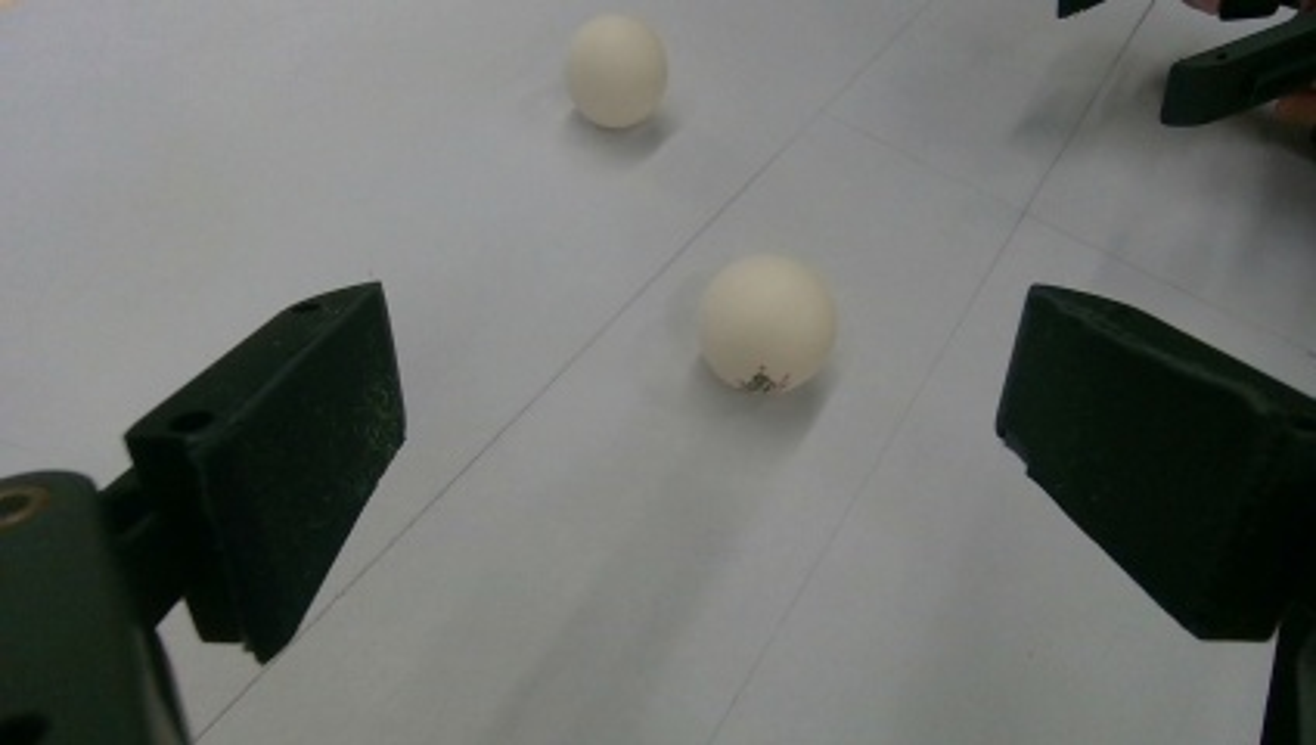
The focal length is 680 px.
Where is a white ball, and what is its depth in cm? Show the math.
Position in the image: (771, 305)
Edges: (699, 324), (836, 324)
Size in the image = 836 − 699 = 137 px
Physical size ≈ 3.8 cm
Distance from the camera = focal length × physical size ÷ size in the image = 680 × 3.8 ÷ 137 = 18.9 cm
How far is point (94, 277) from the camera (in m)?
0.211
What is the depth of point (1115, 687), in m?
0.168
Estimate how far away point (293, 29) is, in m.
0.290
